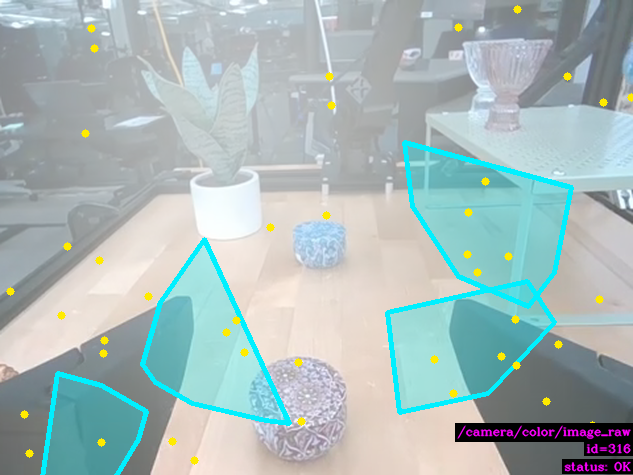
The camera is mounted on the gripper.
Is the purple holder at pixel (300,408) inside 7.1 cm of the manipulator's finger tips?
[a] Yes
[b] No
b
